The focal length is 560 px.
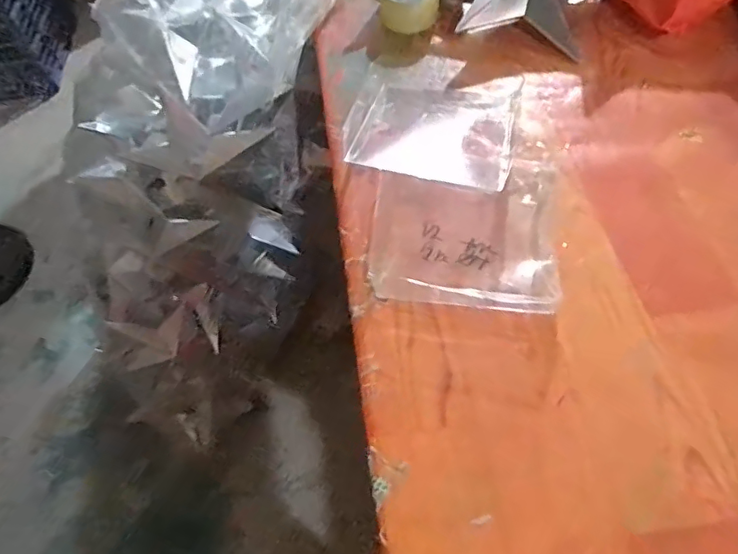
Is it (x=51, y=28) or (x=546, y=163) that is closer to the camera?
(x=546, y=163)

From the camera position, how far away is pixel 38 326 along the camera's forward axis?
4.987 ft

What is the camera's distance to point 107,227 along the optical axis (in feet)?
3.298

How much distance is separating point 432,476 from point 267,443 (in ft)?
2.805

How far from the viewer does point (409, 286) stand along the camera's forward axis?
0.540 metres

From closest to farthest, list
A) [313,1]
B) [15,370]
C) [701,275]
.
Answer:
[701,275] < [313,1] < [15,370]

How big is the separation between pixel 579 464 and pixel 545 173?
306mm

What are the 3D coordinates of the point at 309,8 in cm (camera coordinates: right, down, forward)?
(-8.5, -38.5, 80.5)

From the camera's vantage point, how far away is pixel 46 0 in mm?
1982

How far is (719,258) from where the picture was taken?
540mm

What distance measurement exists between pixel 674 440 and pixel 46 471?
52.49 inches

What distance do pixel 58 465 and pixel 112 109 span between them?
0.875 m

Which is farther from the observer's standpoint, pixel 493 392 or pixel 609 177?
pixel 609 177

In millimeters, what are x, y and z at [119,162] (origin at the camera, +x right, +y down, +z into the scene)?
(-399, -183, 897)

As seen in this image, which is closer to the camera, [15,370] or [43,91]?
[15,370]

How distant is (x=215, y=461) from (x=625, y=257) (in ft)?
3.233

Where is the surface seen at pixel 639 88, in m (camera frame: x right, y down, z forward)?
(0.329, -0.229, 0.681)

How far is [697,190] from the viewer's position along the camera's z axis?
58.1 cm

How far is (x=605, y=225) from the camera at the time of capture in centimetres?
57.2

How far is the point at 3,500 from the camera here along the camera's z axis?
1286 millimetres

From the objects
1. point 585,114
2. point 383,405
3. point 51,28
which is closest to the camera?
point 383,405

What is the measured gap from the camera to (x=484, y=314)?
517mm

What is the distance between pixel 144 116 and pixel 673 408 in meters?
0.769
